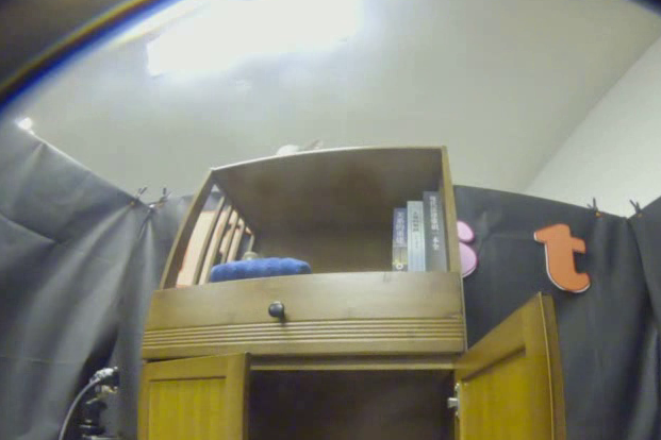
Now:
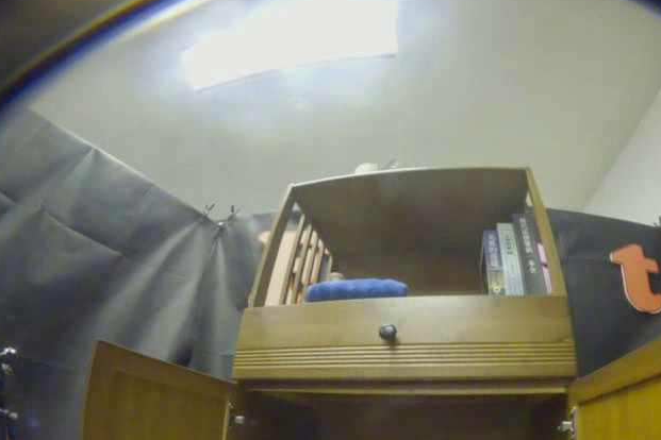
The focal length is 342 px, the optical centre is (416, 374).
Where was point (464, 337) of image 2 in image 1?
[352, 313]
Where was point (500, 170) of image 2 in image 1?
[416, 150]
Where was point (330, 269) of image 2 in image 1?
[250, 248]
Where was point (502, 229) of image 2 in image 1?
[412, 206]
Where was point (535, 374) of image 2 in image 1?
[421, 350]
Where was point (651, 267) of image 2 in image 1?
[578, 247]
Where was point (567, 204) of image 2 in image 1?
[504, 185]
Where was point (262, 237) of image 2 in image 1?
[184, 218]
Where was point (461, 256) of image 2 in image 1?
[375, 234]
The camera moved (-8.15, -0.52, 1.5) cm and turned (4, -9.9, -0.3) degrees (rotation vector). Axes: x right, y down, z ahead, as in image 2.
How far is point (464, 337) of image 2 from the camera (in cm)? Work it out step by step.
In image 1: (352, 313)
Lens distortion: too large to triangulate
Depth by eye ≈ 49.9 cm
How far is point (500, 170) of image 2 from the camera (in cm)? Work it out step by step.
In image 1: (416, 150)
Lens distortion: too large to triangulate
Depth by eye ≈ 66.2 cm
